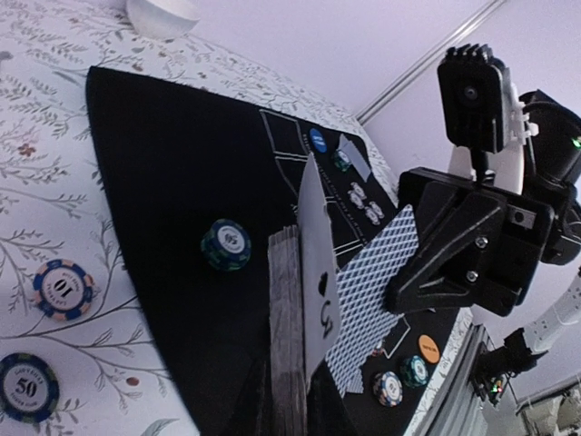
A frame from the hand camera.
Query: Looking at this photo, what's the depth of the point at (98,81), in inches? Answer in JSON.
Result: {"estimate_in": 9.4}
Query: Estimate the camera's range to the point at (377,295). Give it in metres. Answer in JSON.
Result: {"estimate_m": 0.119}
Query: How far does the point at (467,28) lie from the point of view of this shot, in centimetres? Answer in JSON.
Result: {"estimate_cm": 71.2}
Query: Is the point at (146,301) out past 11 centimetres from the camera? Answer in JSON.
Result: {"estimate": true}
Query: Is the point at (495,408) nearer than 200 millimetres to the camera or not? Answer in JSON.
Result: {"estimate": false}
